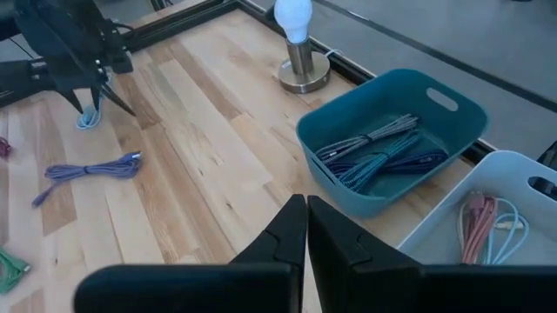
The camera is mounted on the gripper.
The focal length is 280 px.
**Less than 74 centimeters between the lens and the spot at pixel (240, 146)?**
yep

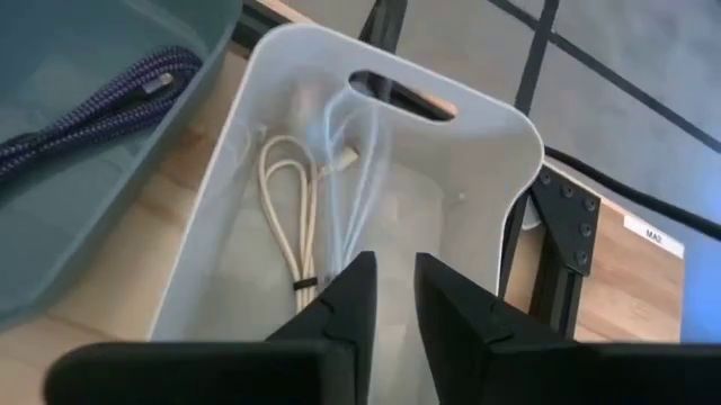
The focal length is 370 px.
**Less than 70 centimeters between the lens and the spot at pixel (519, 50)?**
nope

